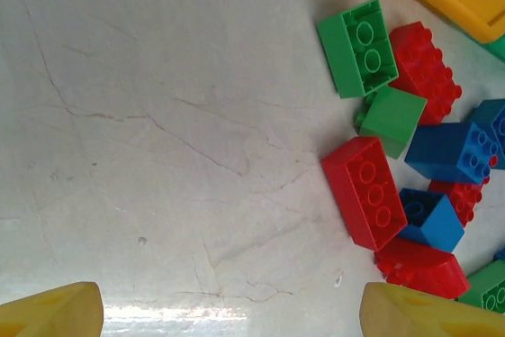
Prompt: Sorting the blue brick seen at (435, 225) and the green brick seen at (355, 40) by pixel x in ascending order, which comes first, the blue brick seen at (435, 225) or the green brick seen at (355, 40)?
(a) the green brick (b) the blue brick
Response: (a) the green brick

Prompt: Using only one horizontal arrow key, which one, right or left, walks a crosshair from the green brick seen at (355, 40) onto the blue lego seen at (446, 152)?
(a) right (b) left
Response: (a) right

Prompt: Printing this photo line by line beginning at the top, would the green brick seen at (355, 40) start printing later than the blue lego seen at (446, 152)?
(a) no (b) yes
Response: (a) no

Prompt: Sweeping your gaze down the frame from its upper edge, which would you notice first, the blue lego seen at (446, 152) or the blue brick seen at (435, 225)?
(a) the blue lego (b) the blue brick
Response: (a) the blue lego

Prompt: After turning the picture upside down, would the green brick seen at (355, 40) end up nearer the top edge than the blue brick seen at (435, 225)?
(a) no (b) yes
Response: (a) no

Prompt: Scanning the photo from its right edge to its left, does the centre come after or before the blue lego seen at (446, 152)?
(a) before (b) after
Response: (b) after

